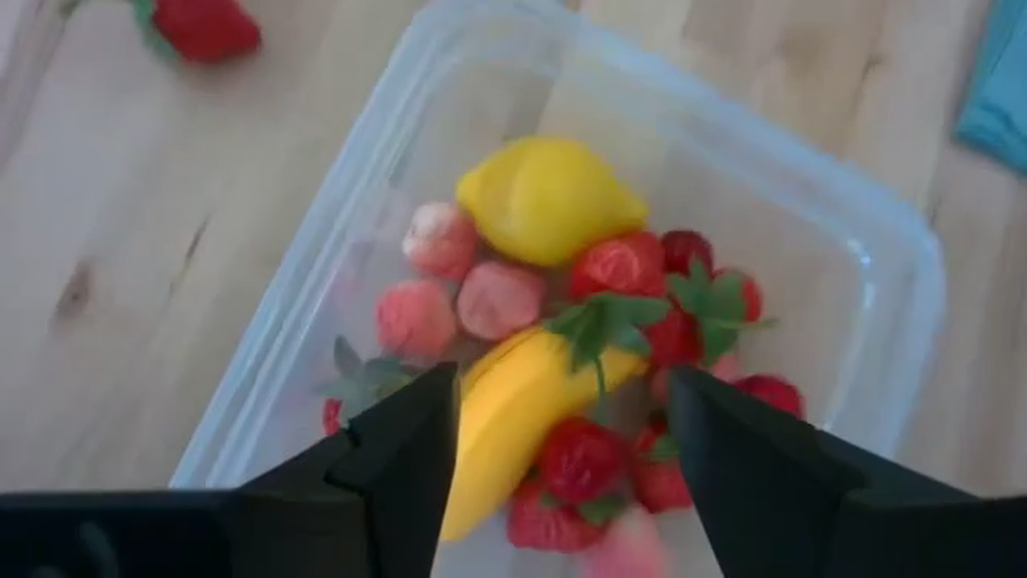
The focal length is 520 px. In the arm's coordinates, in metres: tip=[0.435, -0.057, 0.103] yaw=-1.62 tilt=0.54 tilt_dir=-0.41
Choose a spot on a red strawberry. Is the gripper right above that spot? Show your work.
Red strawberry: pixel (583, 456)
Going straight down, the gripper lands at: (514, 382)
Offset right in the image ≈ 0.020 m
Offset up in the image ≈ -0.023 m
Image right, in the arm's axes = (cos(yaw), sin(yaw)) = (cos(-1.62), sin(-1.62)) = (-0.049, -0.999)
Image up, in the arm's axes = (-sin(yaw), cos(yaw)) = (0.999, -0.049)
Move = offset right × image right + offset up × image up = 0.020 × (-0.049, -0.999) + (-0.023) × (0.999, -0.049) = (-0.024, -0.019) m
New position = tip + move = (0.435, -0.057) + (-0.024, -0.019) = (0.411, -0.076) m
Distance to move = √((-0.024)² + (-0.019)²) = 0.031 m
Lined up (within 0.02 m)? 0.031 ≥ 0.02, so no
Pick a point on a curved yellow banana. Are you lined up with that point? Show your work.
Curved yellow banana: pixel (525, 392)
Going straight down, the gripper lands at: (514, 382)
Offset right in the image ≈ 0.003 m
Offset up in the image ≈ -0.004 m
Image right, in the arm's axes = (cos(yaw), sin(yaw)) = (cos(-1.62), sin(-1.62)) = (-0.049, -0.999)
Image up, in the arm's axes = (-sin(yaw), cos(yaw)) = (0.999, -0.049)
Move = offset right × image right + offset up × image up = 0.003 × (-0.049, -0.999) + (-0.004) × (0.999, -0.049) = (-0.004, -0.003) m
New position = tip + move = (0.435, -0.057) + (-0.004, -0.003) = (0.431, -0.060) m
Distance to move = √((-0.004)² + (-0.003)²) = 0.005 m
Lined up (within 0.02 m)? 0.005 < 0.02, so yes
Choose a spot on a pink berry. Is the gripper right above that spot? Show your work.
Pink berry: pixel (414, 318)
Going straight down, the gripper lands at: (514, 382)
Offset right in the image ≈ -0.031 m
Offset up in the image ≈ 0.019 m
Image right, in the arm's axes = (cos(yaw), sin(yaw)) = (cos(-1.62), sin(-1.62)) = (-0.049, -0.999)
Image up, in the arm's axes = (-sin(yaw), cos(yaw)) = (0.999, -0.049)
Move = offset right × image right + offset up × image up = -0.031 × (-0.049, -0.999) + 0.019 × (0.999, -0.049) = (0.020, 0.030) m
New position = tip + move = (0.435, -0.057) + (0.020, 0.030) = (0.455, -0.027) m
Distance to move = √(0.020² + 0.030²) = 0.036 m
Lined up (within 0.02 m)? 0.036 ≥ 0.02, so no
